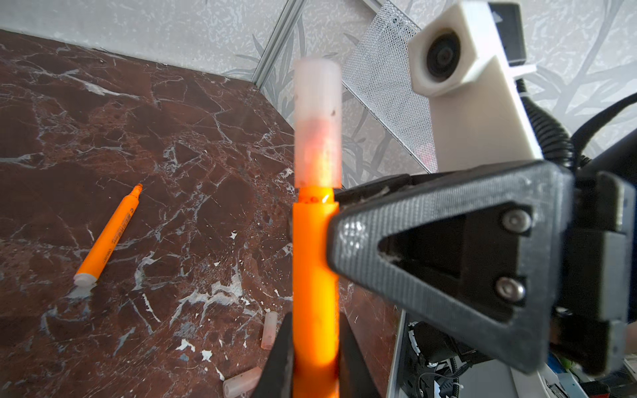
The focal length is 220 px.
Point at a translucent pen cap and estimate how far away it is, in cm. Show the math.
Location: (317, 72)
Endpoints: (295, 123), (341, 122)
Size in the image = √((341 - 295)² + (123 - 122)²) = 46 px
Real size ≈ 1.4 cm
Depth = focal length · real size / size in the image = 220 · 1.4 / 46 = 6.7 cm
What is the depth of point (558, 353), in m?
0.082
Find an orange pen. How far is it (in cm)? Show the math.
Location: (94, 264)
Endpoints: (80, 286), (142, 186)
Size in the image = √((142 - 80)² + (286 - 186)²) = 118 px
Real size ≈ 11.8 cm
Depth = focal length · real size / size in the image = 220 · 11.8 / 118 = 22.0 cm
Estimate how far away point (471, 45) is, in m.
0.097
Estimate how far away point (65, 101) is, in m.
0.295
